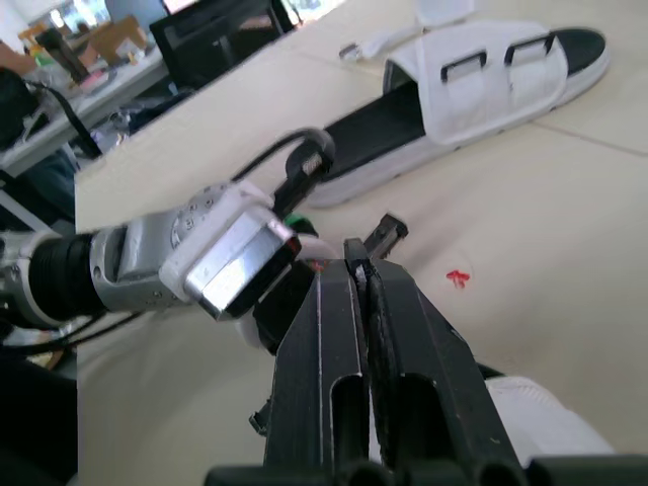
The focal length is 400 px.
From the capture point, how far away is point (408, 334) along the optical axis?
0.07 metres

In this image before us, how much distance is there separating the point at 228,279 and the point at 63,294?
16.5 centimetres

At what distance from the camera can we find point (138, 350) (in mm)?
305

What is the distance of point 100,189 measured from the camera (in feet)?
1.83

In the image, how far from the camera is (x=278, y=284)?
0.576ft

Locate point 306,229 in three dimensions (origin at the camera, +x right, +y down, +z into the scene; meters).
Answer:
(-0.012, -0.010, 0.233)

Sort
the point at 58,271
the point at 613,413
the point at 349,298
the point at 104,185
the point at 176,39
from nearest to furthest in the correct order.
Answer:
the point at 349,298, the point at 613,413, the point at 58,271, the point at 104,185, the point at 176,39

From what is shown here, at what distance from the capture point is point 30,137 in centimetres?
113.5

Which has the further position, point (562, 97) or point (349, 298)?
point (562, 97)

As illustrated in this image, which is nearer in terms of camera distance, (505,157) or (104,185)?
(505,157)

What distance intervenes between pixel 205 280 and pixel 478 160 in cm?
23.3

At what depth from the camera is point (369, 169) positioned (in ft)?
1.01

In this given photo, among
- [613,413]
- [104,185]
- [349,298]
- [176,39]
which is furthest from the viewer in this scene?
[176,39]

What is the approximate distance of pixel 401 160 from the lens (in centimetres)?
30.5

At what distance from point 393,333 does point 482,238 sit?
0.20 m

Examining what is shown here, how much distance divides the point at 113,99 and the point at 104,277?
47.17 inches

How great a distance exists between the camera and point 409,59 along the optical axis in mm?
307

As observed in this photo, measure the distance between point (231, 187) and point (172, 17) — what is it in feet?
4.41

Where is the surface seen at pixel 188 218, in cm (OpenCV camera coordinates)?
(-7.9, -1.7, 22.6)

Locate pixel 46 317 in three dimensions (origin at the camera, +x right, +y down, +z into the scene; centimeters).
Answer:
(-18.1, 4.5, 25.2)

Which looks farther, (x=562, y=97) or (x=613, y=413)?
(x=562, y=97)

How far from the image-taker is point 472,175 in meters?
0.29

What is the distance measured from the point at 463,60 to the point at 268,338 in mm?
229
